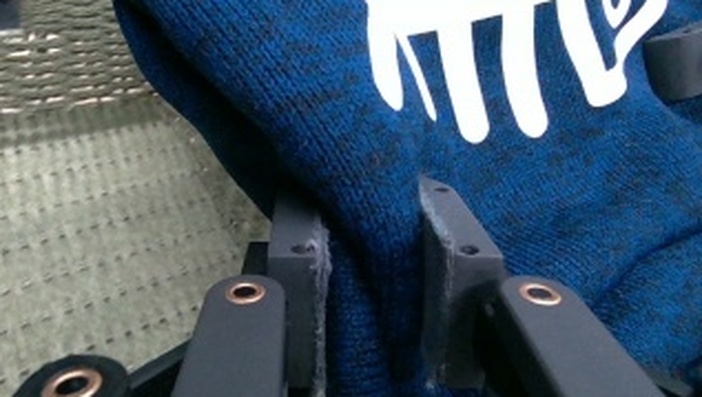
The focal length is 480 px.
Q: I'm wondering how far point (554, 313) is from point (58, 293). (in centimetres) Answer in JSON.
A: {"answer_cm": 28.2}
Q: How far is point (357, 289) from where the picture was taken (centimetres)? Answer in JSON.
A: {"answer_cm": 8.9}
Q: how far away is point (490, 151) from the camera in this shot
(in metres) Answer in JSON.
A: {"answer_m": 0.126}
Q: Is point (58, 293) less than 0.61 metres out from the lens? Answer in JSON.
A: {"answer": true}
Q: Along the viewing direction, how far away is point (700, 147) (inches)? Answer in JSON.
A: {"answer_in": 6.9}
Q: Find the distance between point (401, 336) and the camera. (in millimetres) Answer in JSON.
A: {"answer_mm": 90}
